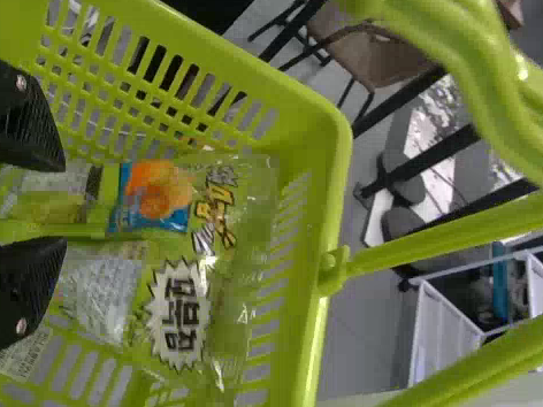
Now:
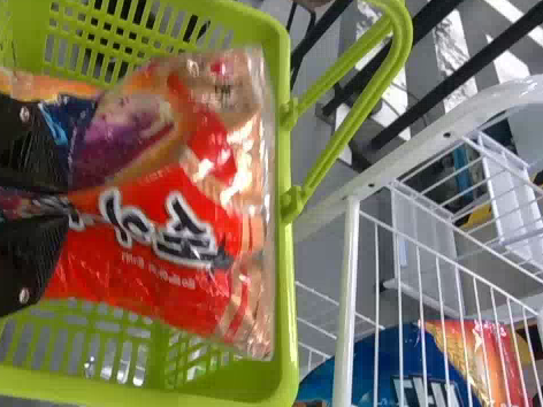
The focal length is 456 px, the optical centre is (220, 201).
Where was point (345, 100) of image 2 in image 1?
[388, 186]
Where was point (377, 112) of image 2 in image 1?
[419, 203]
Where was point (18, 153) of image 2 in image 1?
on the gripper
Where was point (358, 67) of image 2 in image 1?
[407, 154]
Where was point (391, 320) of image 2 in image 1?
out of view
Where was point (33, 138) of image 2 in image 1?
on the gripper
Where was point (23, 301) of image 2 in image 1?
on the gripper
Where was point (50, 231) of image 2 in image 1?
on the gripper
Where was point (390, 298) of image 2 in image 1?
out of view
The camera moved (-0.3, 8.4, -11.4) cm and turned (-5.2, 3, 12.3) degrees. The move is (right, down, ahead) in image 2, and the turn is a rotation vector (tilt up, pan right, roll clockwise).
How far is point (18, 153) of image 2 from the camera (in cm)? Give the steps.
Match in image 1: it moves with the camera, so can't triangulate
Depth by eye ≈ 14.4 cm
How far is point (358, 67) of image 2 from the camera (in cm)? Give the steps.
Match in image 1: (407, 154)
Lens distortion: small
Without the rotation = (407, 154) rotated by (5.2, -3, -12.3) degrees = (364, 77)
Disparity in y = 77 - 67 = 10 px
Pixels from centre = 77 - 201 = -124 px
Depth = (focal length · move down - pixels from centre · move ahead) / disparity = (456 · 8.4 - (-124) · (-11.4)) / 10 = (3830.4 - 1413.6) / 10 = 2416.8 / 10 = 241.7 cm
